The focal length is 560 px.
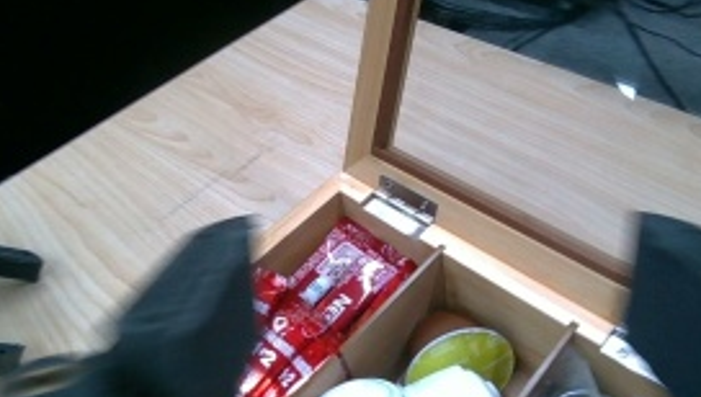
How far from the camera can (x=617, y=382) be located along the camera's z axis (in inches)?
8.53

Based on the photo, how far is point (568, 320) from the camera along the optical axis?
224 millimetres

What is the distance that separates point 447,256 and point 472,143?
58mm

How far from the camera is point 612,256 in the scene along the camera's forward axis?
222 millimetres

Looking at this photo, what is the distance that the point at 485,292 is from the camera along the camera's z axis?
251 millimetres

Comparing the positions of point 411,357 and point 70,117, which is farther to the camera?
point 70,117

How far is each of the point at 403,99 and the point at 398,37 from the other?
3.5cm

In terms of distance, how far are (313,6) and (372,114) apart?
0.356m

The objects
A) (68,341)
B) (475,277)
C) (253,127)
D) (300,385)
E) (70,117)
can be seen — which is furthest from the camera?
(70,117)

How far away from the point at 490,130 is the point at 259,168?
21.7cm

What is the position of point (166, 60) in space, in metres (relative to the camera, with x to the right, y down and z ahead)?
(-0.413, -0.312, 1.306)

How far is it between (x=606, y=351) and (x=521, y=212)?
0.226ft

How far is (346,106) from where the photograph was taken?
0.471 metres

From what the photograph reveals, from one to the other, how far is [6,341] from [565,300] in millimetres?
341

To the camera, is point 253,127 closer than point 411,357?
No

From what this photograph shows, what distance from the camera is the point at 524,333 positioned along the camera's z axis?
0.812 feet

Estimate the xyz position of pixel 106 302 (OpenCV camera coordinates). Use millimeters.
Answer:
(-157, 68, 375)

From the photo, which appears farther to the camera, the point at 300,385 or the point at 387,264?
the point at 387,264

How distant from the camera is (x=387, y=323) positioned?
0.251m

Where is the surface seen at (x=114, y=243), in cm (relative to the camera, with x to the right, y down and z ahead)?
(-16.7, 3.2, 41.2)

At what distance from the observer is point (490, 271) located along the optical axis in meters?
0.248

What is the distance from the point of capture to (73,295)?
0.385m

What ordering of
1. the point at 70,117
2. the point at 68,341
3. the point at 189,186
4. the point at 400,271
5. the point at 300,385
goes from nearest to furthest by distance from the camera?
1. the point at 300,385
2. the point at 400,271
3. the point at 68,341
4. the point at 189,186
5. the point at 70,117
